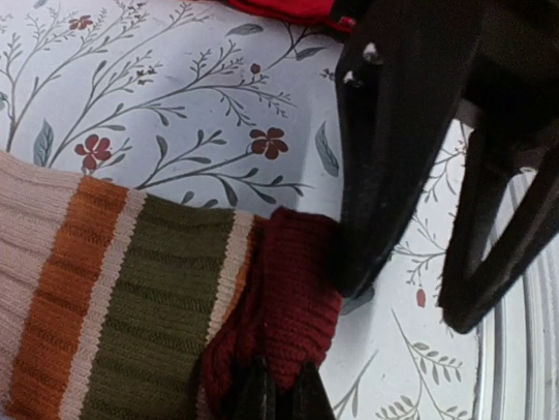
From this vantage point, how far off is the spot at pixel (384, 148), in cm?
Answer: 7.3
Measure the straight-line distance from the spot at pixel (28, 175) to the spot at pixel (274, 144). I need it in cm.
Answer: 10.1
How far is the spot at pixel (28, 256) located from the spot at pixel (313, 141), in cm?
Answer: 12.7
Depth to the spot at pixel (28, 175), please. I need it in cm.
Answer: 10.2
